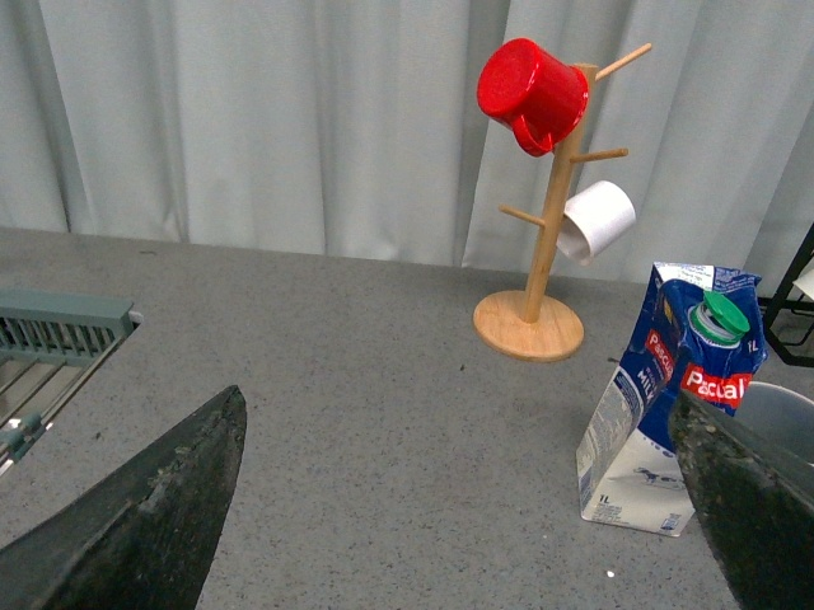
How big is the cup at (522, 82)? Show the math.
True size ≈ 9.1 cm
Opposite edges: (493, 54), (571, 129)
Size in the image = √((571 − 493)² + (129 − 54)²) = 108 px
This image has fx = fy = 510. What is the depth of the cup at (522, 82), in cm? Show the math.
Distance from the camera = focal length × true size / size in the image = 510 × 9.1 / 108 = 43.0 cm
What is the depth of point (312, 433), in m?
0.454
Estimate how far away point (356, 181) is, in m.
0.678
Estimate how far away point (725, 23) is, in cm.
54.1
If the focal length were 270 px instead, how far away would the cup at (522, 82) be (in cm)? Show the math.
Distance from the camera = focal length × true size / size in the image = 270 × 9.1 / 108 = 22.8 cm
